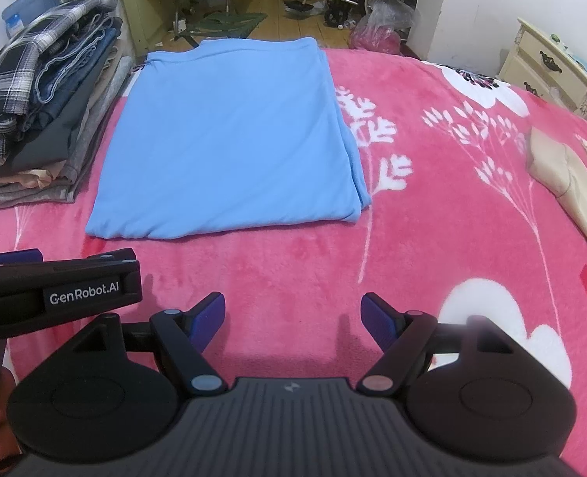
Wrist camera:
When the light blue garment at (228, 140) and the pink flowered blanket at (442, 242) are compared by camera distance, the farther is the light blue garment.
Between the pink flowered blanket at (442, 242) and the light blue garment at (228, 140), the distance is 19.9 centimeters.
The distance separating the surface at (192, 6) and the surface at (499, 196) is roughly 243.4 centimeters.
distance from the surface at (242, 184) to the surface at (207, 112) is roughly 10.6 centimeters
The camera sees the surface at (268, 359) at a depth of 16.3 centimeters.
